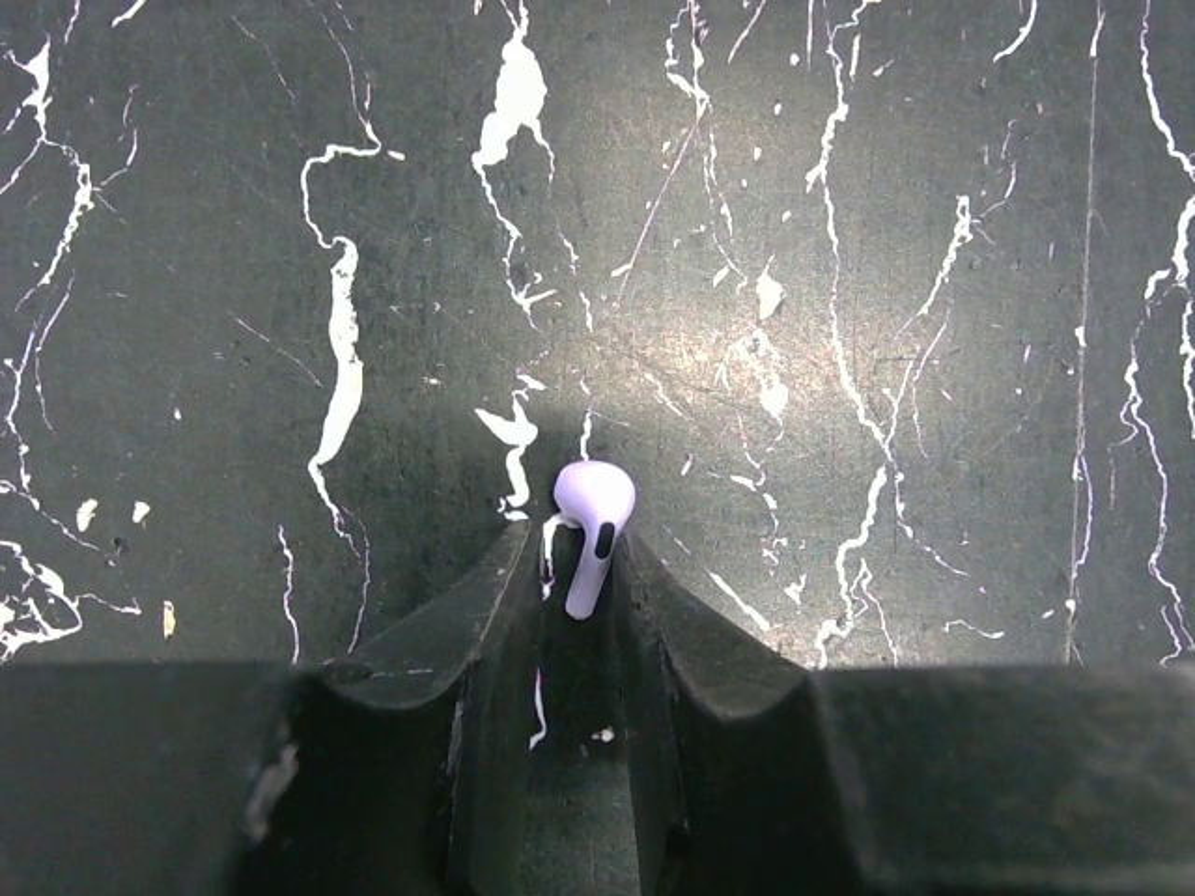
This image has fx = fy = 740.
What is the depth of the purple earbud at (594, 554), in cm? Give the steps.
True size ~ 3.1 cm
Opposite edges: (594, 462), (594, 607)
Size in pixels = 607 - 462 = 145 px
Depth = focal length * true size / size in pixels = 740 * 3.1 / 145 = 15.8 cm
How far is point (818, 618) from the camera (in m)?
0.159
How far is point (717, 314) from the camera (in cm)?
15.8
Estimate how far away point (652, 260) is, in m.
0.157
